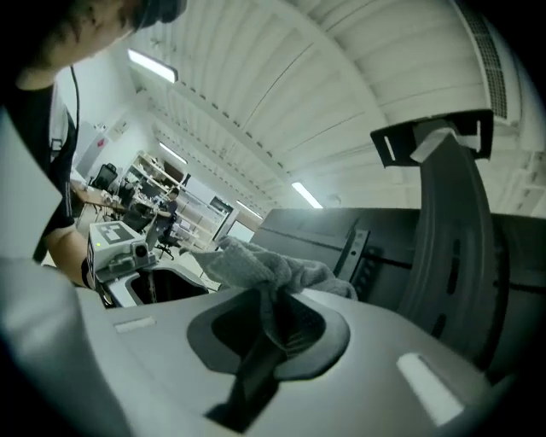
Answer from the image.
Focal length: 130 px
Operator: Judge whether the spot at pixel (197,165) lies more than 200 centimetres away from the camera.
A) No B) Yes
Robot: B) Yes
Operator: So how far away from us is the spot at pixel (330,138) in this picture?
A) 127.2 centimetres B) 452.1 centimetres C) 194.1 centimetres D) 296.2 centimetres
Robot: A) 127.2 centimetres
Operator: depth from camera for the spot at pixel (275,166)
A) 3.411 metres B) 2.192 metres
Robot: B) 2.192 metres
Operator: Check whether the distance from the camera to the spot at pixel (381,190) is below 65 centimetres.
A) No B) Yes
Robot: A) No
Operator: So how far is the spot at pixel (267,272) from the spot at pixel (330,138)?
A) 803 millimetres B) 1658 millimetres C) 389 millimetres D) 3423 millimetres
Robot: B) 1658 millimetres
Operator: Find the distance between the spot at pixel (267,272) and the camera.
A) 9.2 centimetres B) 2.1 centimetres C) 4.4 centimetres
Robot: A) 9.2 centimetres
